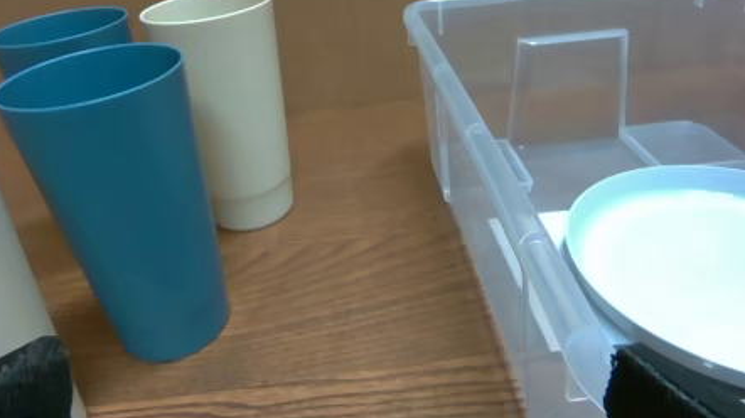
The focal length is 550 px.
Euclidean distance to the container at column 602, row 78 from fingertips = 0.426 m
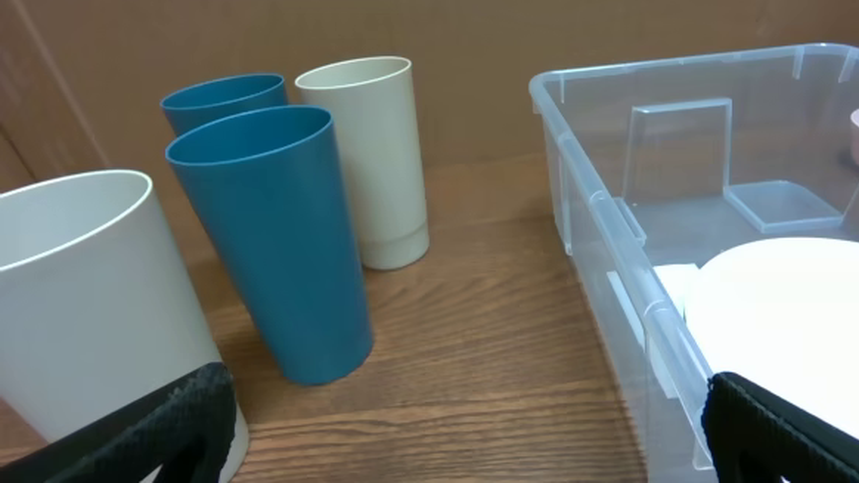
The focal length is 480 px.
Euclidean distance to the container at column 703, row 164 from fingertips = 0.438 m
